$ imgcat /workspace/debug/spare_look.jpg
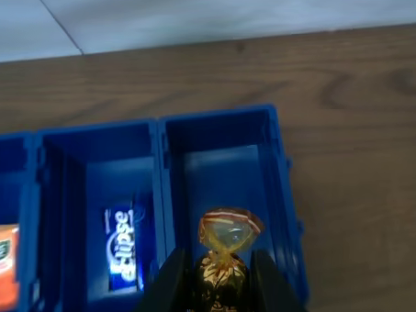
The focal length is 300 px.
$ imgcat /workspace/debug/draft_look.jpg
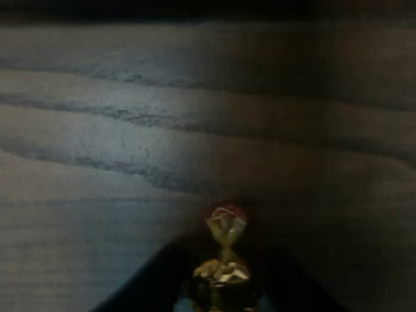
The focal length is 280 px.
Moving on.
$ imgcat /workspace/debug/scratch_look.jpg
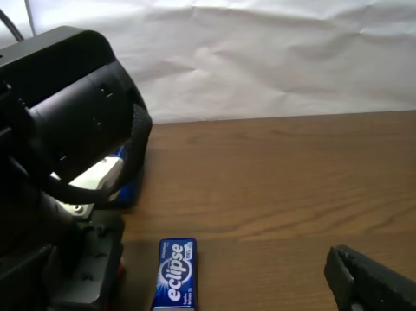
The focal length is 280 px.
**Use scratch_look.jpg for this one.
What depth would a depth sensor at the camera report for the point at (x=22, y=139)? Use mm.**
The camera depth at the point at (x=22, y=139) is 119 millimetres.

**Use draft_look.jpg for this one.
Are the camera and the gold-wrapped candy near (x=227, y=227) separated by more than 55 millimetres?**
yes

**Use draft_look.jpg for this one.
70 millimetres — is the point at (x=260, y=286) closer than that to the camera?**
no

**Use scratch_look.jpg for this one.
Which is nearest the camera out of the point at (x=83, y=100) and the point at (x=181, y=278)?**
Of the point at (x=181, y=278) and the point at (x=83, y=100), the one nearer the lens is the point at (x=83, y=100).

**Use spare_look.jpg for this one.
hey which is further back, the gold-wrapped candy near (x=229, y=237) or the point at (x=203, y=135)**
Ranking the gold-wrapped candy near (x=229, y=237) and the point at (x=203, y=135) by depth, the farther comes out as the point at (x=203, y=135).

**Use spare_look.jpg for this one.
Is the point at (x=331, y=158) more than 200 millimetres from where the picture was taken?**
yes

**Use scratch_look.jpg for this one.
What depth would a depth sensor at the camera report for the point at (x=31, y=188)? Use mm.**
The depth of the point at (x=31, y=188) is 141 millimetres.

